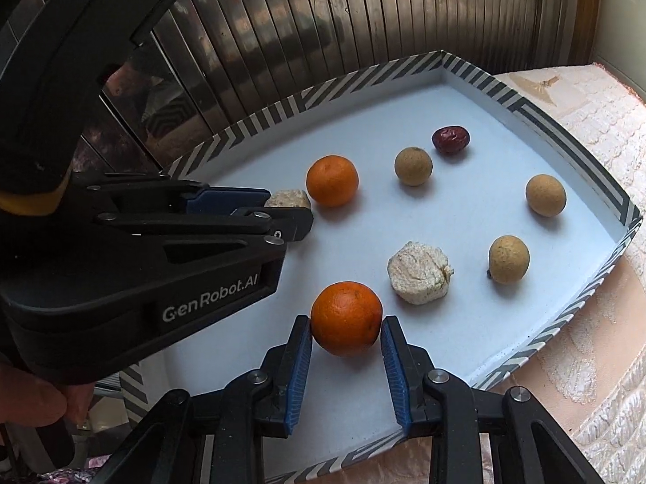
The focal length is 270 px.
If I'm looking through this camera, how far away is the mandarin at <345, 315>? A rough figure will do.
About 109 mm

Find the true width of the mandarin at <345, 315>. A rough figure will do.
About 30 mm

